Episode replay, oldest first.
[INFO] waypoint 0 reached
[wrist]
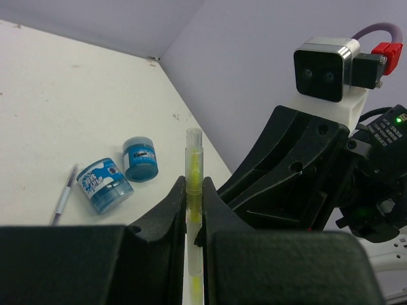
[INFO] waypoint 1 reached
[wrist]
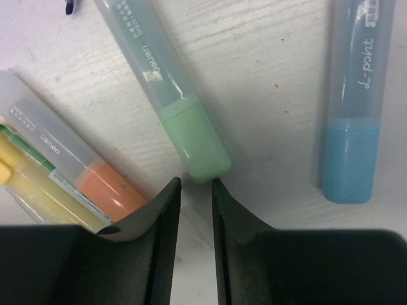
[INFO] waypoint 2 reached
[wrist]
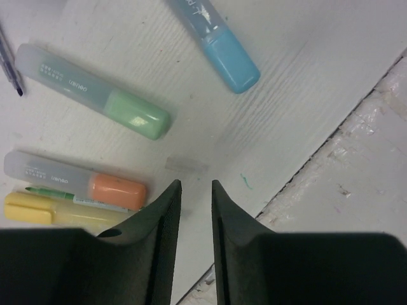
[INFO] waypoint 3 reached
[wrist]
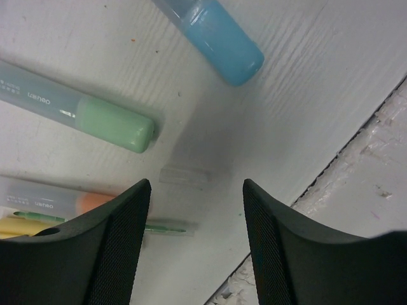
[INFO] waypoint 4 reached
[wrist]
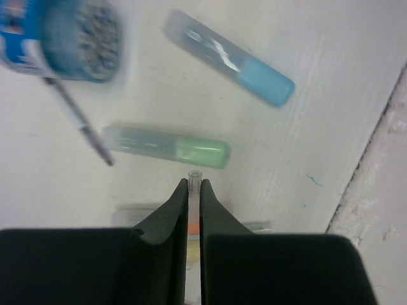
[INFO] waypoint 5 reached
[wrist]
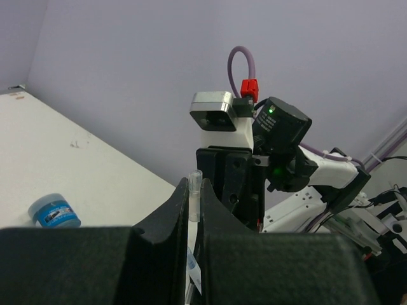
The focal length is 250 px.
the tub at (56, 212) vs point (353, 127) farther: point (353, 127)
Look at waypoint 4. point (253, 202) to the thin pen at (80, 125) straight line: 18 centimeters
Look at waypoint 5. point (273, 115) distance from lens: 30 centimeters
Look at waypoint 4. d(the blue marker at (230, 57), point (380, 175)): 16 centimeters
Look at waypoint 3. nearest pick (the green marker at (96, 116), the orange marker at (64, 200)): the green marker
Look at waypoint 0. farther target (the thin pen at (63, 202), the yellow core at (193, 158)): the thin pen
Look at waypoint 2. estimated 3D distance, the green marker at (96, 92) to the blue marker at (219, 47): 9 centimeters
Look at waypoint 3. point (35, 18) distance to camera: 14 centimeters
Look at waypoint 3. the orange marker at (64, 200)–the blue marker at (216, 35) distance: 15 centimeters
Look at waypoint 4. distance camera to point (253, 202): 24 centimeters
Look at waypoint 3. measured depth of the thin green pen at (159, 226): 20 centimeters
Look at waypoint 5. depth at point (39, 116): 72 centimeters
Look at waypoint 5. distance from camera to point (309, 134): 71 centimeters
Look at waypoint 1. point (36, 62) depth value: 14 centimeters
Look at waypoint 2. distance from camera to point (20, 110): 20 centimeters
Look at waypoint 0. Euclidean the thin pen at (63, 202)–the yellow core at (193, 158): 33 centimeters
